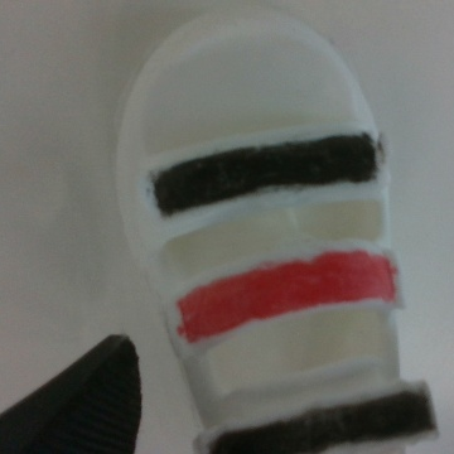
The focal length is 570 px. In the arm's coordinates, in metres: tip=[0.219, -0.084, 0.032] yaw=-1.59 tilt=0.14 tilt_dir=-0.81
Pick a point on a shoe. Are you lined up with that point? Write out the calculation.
Shoe: pixel (261, 216)
Spot straight below the gripper: (313, 377)
Offset right in the picture ≈ -0.011 m
Offset up in the picture ≈ 0.035 m
Picture right, in the arm's axes = (cos(yaw), sin(yaw)) = (cos(-1.59), sin(-1.59)) = (-0.019, -1.000)
Picture up, in the arm's axes = (-sin(yaw), cos(yaw)) = (1.000, -0.019)
Move = offset right × picture right + offset up × picture up = -0.011 × (-0.019, -1.000) + 0.035 × (1.000, -0.019) = (0.035, 0.010) m
Goal = tip + move = (0.219, -0.084) + (0.035, 0.010) = (0.254, -0.074) m
Distance to move = √(0.035² + 0.010²) = 0.036 m
Lined up (within 0.02 m)? 0.036 ≥ 0.02, so no
